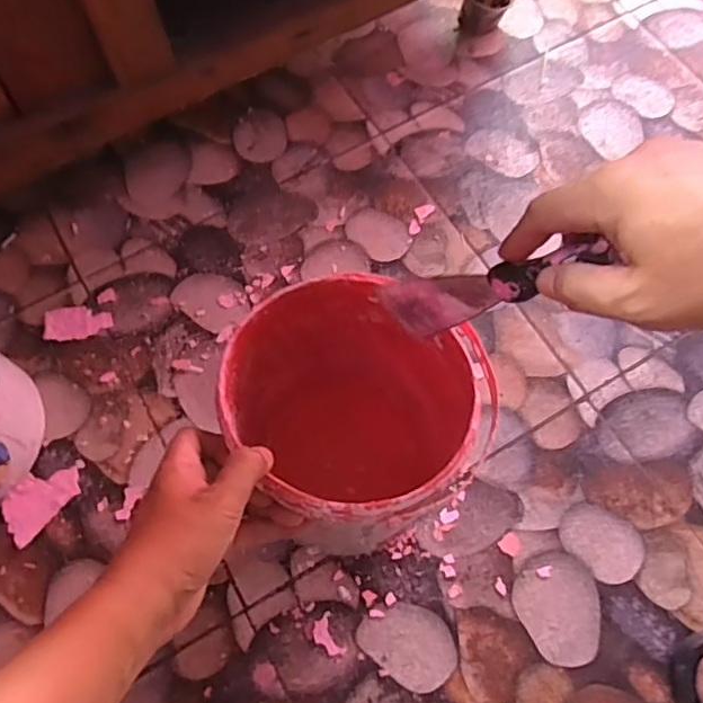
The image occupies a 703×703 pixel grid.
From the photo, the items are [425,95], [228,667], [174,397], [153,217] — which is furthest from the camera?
[425,95]

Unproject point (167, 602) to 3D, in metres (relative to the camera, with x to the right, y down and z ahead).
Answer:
(-0.099, 0.134, 0.340)

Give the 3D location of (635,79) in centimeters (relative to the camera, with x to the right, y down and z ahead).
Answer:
(37.5, -35.9, 84.0)

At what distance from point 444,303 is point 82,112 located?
448 mm

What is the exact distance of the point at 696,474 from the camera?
2.100ft

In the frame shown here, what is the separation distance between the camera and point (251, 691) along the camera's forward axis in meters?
0.562

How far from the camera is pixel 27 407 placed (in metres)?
0.619

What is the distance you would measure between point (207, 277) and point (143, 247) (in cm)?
8.6

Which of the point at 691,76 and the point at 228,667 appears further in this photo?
the point at 691,76

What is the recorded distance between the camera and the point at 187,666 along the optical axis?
570 millimetres

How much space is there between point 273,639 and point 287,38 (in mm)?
617

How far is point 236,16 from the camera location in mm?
661

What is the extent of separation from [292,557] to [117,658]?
0.297 metres

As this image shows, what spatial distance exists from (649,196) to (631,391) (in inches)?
18.76

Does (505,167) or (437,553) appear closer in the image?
(437,553)

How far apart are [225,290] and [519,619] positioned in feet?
1.467

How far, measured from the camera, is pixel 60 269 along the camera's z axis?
2.339 ft

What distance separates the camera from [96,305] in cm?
69.5

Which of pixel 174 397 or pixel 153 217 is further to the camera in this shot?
pixel 153 217

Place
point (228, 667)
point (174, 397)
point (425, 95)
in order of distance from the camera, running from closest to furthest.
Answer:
point (228, 667) < point (174, 397) < point (425, 95)

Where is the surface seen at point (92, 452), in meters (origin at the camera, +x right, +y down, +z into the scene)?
(-0.261, 0.101, 0.637)

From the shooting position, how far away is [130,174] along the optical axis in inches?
30.22

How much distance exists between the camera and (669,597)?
1.949 feet
